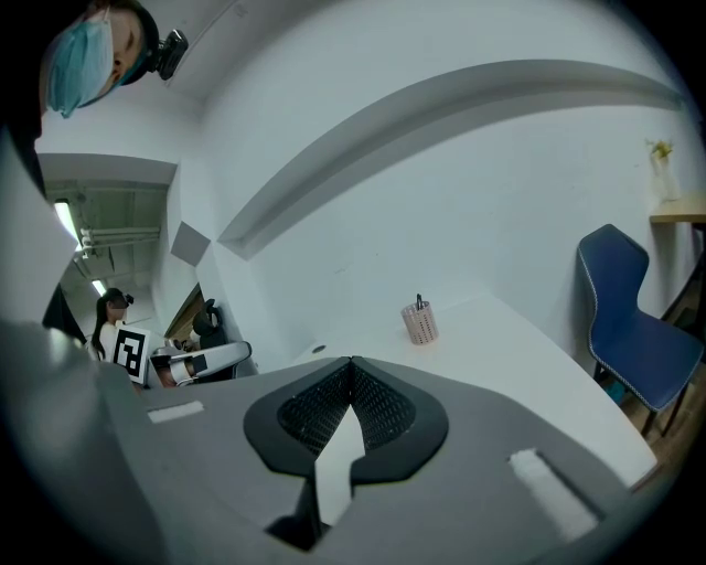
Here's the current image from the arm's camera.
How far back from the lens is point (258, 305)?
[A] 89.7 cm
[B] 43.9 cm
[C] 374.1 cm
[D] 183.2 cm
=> A
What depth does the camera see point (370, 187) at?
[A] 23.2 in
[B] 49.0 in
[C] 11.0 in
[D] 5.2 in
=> A
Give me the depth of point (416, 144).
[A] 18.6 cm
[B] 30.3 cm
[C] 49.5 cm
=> C
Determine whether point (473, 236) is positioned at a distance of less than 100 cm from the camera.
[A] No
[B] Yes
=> B
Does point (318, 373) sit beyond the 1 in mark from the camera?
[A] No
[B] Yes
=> B
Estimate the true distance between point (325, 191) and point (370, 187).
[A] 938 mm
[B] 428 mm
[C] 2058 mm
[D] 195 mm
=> D
